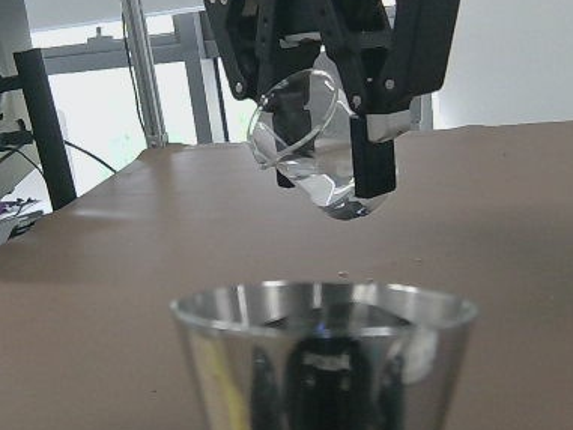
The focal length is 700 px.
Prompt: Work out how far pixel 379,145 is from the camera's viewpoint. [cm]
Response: 32.6 cm

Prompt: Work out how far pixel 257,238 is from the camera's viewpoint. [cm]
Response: 81.9 cm

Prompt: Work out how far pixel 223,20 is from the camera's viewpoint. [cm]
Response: 35.1 cm

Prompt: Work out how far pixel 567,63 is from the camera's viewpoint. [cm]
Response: 216.5 cm

